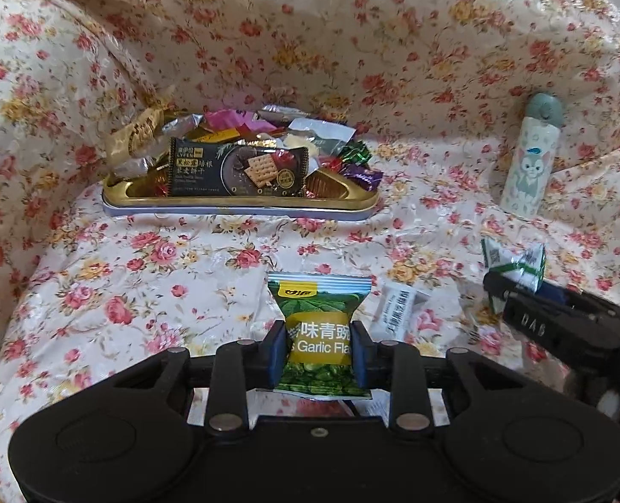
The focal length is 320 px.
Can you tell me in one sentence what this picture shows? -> A black gripper holds a green snack packet above a flowery cloth, with a tray of wrapped snacks behind it.
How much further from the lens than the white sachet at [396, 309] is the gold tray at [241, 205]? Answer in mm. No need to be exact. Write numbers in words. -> fifty-eight millimetres
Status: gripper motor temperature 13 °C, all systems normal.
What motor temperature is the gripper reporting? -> The gripper motor temperature is 13 °C.
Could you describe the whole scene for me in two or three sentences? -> A floral cloth covers the surface and the backdrop, and a gold-coloured tray full of wrapped snacks sits towards the back. In front, a black gripper holds a green packet, while a second black gripper at the right has a white and green packet at its tip. A pale bottle with a green lid and a cartoon picture stands at the upper right.
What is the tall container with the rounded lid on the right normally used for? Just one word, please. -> Drinking
